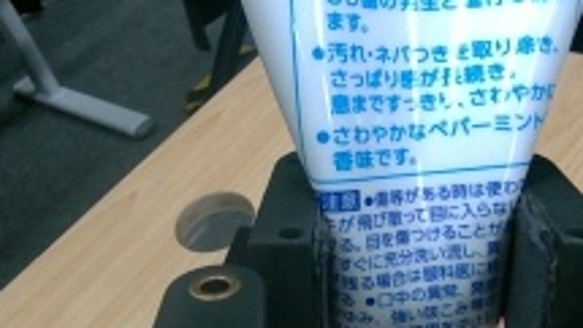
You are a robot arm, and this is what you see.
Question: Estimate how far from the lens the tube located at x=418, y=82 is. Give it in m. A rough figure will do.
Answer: approx. 0.08 meters

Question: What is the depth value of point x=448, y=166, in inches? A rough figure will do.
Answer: approx. 3 inches

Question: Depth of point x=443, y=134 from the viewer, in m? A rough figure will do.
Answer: approx. 0.08 meters

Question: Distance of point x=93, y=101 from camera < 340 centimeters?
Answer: yes

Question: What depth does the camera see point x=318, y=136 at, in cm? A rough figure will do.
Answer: approx. 9 centimeters

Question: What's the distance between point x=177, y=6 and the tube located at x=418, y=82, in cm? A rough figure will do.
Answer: approx. 206 centimeters

